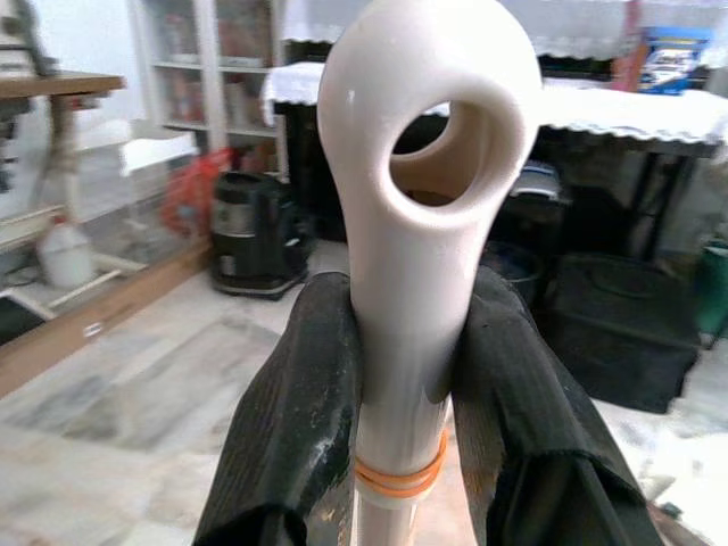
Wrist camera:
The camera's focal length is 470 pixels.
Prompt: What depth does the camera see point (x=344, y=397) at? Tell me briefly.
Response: In this image, the depth of point (x=344, y=397) is roughly 0.063 m.

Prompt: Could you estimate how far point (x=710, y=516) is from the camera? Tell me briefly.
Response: The depth of point (x=710, y=516) is 0.943 m.

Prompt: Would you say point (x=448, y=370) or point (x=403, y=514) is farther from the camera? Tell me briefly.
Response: Of point (x=448, y=370) and point (x=403, y=514), the camera is farther from point (x=403, y=514).

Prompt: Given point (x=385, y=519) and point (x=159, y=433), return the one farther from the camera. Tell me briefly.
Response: As for point (x=385, y=519) and point (x=159, y=433), the farther away is point (x=159, y=433).

